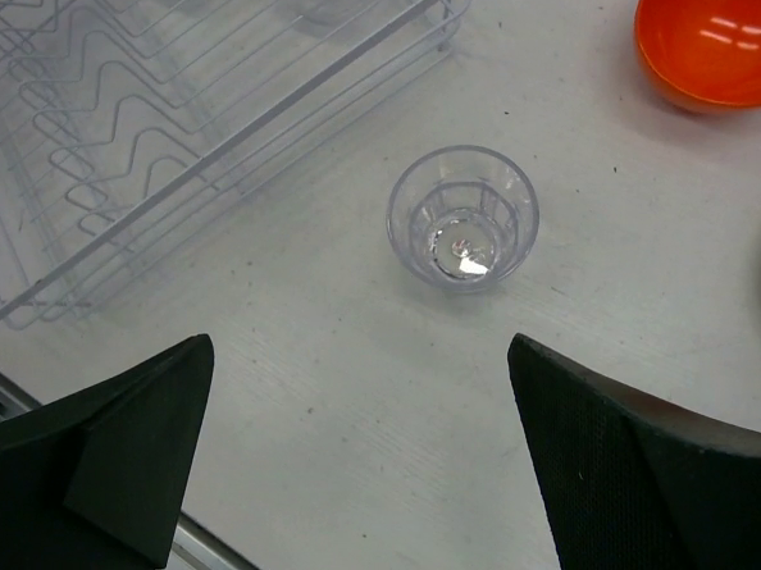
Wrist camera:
- Hit the orange-red bowl at [700, 5] from its left side, as seen in the image: would it move toward the picture's middle?
= no
- Stitching this image onto the right end of a panorama, would the orange-red bowl at [700, 5] sit nearer the stitch line than the far edge?
= no
